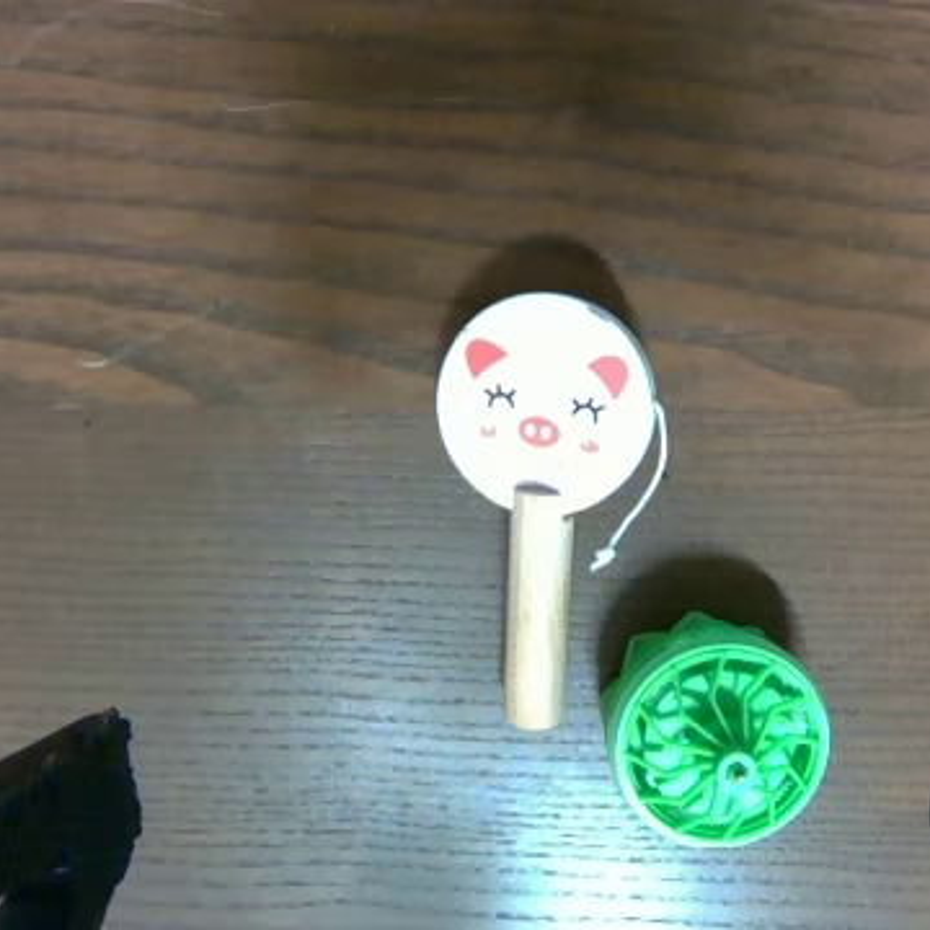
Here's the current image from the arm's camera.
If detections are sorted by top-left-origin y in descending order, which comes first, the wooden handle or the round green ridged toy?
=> the round green ridged toy
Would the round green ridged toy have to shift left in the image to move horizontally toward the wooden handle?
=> yes
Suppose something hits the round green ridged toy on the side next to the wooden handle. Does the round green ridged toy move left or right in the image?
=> right
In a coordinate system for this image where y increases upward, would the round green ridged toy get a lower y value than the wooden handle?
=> yes
